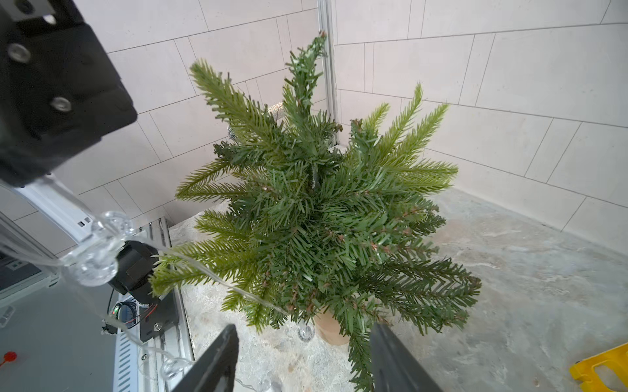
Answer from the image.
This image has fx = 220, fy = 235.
To get my fingers lined up with the foliage, which way and how far do I move sideways? [centimeters] Roughly is fine. Don't use digits.
One centimetre right.
how much further forward from the gripper tips to the foliage
[centimeters] Roughly is fine. Don't use digits.
Nine centimetres.
